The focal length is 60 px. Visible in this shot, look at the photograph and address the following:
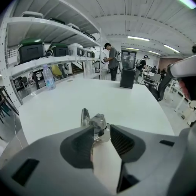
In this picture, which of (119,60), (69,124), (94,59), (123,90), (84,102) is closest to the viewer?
(69,124)

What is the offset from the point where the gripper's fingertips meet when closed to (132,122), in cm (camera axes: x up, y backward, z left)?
(-2.2, -4.1, -8.6)

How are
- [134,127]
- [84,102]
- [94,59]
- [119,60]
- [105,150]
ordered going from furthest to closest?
[119,60] → [94,59] → [84,102] → [134,127] → [105,150]

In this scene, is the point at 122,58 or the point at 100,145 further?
the point at 122,58

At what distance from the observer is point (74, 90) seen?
0.35 meters

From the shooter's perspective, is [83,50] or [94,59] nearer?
[83,50]

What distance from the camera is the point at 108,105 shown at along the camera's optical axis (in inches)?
8.72

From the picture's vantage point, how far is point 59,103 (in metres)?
0.25

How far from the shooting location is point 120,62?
1800 millimetres

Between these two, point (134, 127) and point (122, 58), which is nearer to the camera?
point (134, 127)

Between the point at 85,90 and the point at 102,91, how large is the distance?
0.10 metres

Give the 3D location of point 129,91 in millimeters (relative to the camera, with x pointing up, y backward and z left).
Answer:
(38, -311, -188)

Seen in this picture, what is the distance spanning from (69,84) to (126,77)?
0.44m

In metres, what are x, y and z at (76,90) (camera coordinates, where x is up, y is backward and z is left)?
(0.047, -0.354, 0.136)

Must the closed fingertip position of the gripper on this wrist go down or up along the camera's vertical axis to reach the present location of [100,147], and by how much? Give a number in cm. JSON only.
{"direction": "down", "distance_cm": 6.0}

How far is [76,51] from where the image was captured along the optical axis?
2.569 ft

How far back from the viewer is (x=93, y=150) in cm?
10.4

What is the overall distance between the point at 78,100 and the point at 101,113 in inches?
5.12

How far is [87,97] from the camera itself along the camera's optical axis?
277 millimetres

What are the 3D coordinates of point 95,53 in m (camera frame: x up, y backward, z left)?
(1.804, -2.028, 0.110)

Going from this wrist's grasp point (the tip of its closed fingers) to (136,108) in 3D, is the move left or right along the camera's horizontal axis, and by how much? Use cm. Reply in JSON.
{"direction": "right", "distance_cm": 13.6}

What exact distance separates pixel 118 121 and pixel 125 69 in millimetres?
291

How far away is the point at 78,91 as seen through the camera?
1.121 feet

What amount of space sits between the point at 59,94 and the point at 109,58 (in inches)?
73.64

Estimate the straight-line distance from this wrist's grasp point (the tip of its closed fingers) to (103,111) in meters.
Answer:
0.09

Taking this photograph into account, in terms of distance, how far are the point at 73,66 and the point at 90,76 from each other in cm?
314.0

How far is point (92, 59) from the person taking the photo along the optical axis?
1.14 metres
